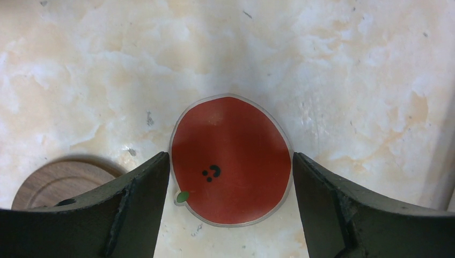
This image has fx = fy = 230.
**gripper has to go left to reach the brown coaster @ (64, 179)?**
yes

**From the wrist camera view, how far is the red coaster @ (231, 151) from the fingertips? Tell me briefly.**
The red coaster @ (231, 151) sits 0.5 cm from the gripper's fingertips.

